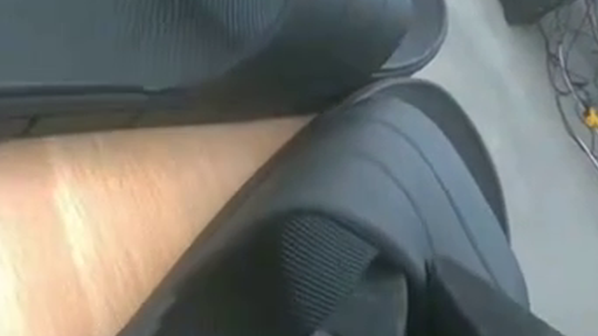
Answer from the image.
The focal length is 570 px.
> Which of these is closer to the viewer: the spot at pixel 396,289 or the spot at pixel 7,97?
The spot at pixel 396,289
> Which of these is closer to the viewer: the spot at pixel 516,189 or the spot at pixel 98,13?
The spot at pixel 98,13
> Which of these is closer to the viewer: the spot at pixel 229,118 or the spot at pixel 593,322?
The spot at pixel 229,118
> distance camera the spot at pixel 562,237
200.8 centimetres
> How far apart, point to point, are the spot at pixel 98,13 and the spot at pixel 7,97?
2.7 centimetres
